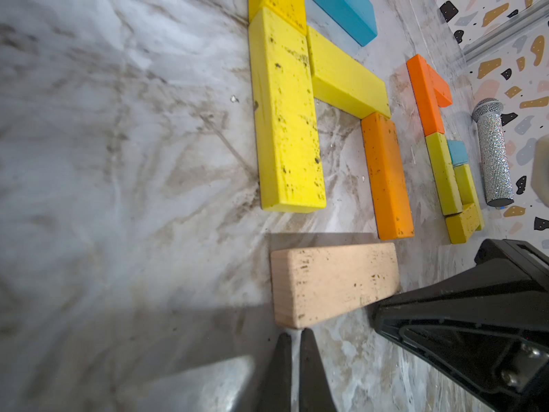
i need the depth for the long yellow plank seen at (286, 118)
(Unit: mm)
105 millimetres
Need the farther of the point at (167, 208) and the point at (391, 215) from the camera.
the point at (391, 215)
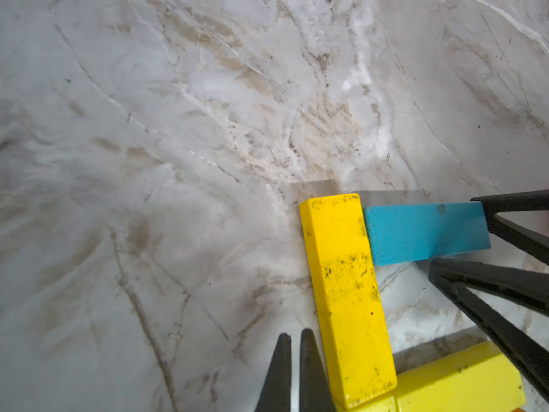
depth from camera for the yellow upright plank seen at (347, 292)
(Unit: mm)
107 millimetres
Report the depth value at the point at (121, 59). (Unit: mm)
116 millimetres
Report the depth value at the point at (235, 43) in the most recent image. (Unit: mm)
134 millimetres
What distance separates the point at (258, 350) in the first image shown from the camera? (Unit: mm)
90 millimetres
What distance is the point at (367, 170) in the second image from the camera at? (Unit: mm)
141 millimetres
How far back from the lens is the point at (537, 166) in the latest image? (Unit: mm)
188 millimetres
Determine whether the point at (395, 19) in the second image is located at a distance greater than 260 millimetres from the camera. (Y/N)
N
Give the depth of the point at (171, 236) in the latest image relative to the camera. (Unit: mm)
106 millimetres
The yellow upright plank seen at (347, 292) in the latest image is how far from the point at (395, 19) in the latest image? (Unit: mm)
191 millimetres
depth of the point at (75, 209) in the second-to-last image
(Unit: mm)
67 millimetres
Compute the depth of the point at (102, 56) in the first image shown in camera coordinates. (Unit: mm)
80 millimetres
